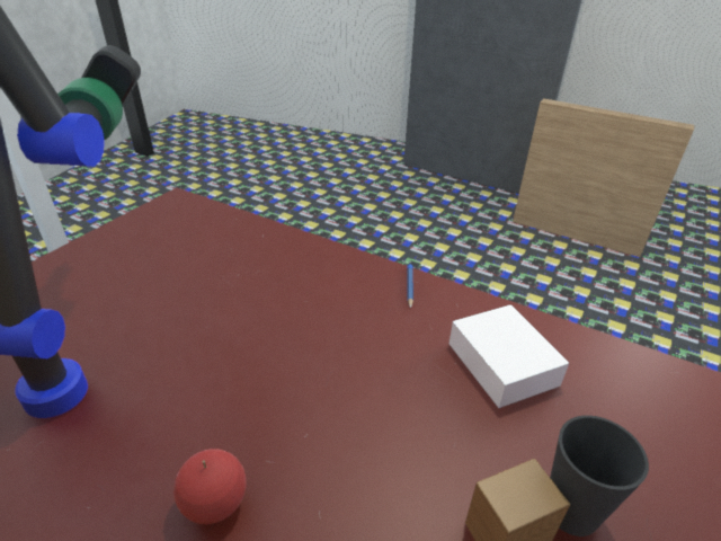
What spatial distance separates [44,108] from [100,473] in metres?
0.40

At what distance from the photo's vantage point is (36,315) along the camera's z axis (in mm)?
559

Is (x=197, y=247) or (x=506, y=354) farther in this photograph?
(x=197, y=247)

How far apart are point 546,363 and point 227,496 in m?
0.41

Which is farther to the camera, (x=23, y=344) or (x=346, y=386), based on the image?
(x=346, y=386)

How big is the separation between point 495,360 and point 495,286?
175.0 centimetres

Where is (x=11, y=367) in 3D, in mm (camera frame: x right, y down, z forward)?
(-473, 132, 680)

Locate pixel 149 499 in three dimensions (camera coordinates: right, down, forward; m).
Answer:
(-0.225, 0.245, 0.535)

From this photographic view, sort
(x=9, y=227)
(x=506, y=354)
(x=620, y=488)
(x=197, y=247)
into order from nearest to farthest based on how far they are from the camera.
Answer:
(x=620, y=488) < (x=9, y=227) < (x=506, y=354) < (x=197, y=247)

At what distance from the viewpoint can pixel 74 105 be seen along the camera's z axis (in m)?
0.57

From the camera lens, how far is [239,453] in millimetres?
582

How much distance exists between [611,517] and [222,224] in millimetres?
789

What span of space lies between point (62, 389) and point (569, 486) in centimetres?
57.8

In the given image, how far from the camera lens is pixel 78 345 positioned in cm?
71.6

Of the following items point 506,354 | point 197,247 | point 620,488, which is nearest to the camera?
point 620,488

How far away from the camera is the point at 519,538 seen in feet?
1.50

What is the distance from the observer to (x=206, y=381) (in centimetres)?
66.7

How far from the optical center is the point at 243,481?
0.51 metres

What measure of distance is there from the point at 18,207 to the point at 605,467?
668 mm

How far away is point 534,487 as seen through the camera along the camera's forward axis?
1.551ft

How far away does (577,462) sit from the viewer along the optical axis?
533 millimetres

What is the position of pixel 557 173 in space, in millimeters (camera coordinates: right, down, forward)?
(999, -495, 2547)
